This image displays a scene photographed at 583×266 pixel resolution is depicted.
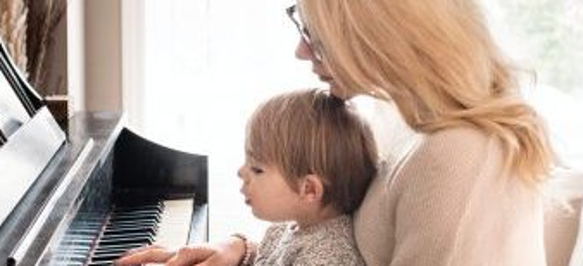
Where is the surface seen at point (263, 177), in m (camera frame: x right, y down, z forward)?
(-0.05, 0.07, 2.01)

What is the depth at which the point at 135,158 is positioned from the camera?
8.84 ft

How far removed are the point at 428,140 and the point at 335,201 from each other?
260 millimetres

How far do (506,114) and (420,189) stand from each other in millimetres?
175

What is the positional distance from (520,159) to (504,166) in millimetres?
29

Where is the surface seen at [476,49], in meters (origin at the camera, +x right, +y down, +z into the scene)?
(0.27, -0.12, 1.88)

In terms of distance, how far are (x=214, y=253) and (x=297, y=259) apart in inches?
8.2

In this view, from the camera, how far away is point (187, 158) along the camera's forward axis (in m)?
2.67

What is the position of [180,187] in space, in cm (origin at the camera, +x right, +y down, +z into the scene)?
(-23, 11, 267)

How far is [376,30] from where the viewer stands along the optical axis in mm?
1853

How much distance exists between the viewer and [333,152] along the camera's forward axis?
2.00 meters

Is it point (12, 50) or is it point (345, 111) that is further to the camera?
point (12, 50)

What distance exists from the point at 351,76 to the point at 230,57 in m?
2.17

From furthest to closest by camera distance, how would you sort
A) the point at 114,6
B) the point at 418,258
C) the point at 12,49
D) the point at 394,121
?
the point at 114,6, the point at 12,49, the point at 394,121, the point at 418,258

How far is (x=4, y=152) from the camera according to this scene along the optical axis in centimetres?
188

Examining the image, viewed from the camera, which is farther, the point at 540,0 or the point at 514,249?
the point at 540,0

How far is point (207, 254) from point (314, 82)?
213cm

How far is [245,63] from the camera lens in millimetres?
4045

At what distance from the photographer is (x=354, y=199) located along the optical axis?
80.4 inches

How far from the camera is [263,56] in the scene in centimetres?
405

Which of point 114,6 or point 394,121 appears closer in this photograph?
point 394,121

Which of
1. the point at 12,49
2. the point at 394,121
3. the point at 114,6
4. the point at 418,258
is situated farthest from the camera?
the point at 114,6

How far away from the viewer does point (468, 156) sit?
1.81 meters
